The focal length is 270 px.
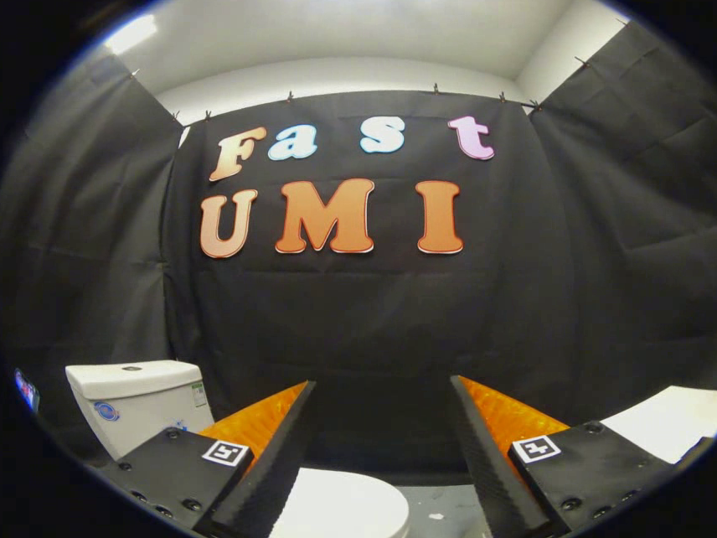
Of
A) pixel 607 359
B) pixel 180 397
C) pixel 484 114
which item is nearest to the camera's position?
pixel 180 397

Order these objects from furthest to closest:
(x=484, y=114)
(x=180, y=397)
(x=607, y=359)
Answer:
(x=484, y=114) > (x=607, y=359) > (x=180, y=397)

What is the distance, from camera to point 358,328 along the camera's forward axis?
38.74 inches

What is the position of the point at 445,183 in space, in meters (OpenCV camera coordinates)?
(0.345, -0.400, 1.030)

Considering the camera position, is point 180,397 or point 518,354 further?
point 518,354

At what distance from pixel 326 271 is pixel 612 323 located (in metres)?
1.162

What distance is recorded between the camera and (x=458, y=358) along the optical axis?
914mm

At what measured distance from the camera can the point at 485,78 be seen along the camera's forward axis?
112.5 centimetres

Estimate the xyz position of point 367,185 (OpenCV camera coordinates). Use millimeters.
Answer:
(30, -388, 1069)

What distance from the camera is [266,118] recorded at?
124.6 centimetres

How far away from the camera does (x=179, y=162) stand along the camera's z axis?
123.7 cm

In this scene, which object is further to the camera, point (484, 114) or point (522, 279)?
point (484, 114)

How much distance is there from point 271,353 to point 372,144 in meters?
1.101

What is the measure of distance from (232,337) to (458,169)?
127.1 centimetres

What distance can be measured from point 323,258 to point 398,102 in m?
0.974

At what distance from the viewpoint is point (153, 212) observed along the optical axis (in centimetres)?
111.9

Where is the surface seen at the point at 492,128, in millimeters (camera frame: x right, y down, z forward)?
(621, -787, 1046)

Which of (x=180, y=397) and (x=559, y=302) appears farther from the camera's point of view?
(x=559, y=302)

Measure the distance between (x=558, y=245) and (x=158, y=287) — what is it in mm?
1795

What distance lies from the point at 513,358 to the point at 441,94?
4.853 ft

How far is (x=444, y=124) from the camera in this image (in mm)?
1072

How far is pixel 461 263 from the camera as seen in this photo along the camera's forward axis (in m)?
0.974

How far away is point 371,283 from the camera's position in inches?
39.59
